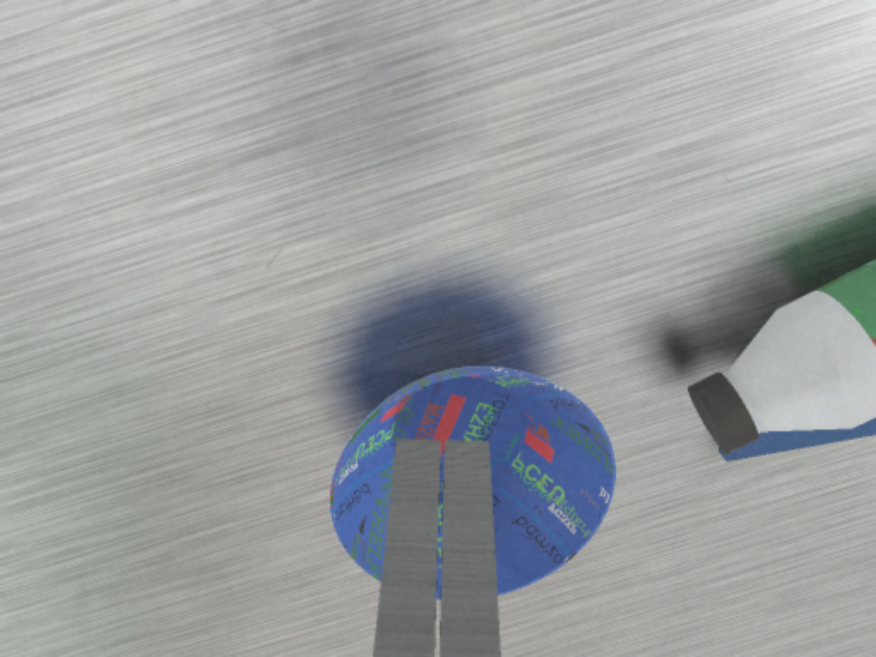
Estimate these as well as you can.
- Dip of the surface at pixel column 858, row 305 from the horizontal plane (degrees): 72
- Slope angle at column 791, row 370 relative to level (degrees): 54
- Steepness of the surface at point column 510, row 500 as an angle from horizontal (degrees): 53
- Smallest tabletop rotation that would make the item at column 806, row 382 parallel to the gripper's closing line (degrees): 29
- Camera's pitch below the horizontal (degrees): 62
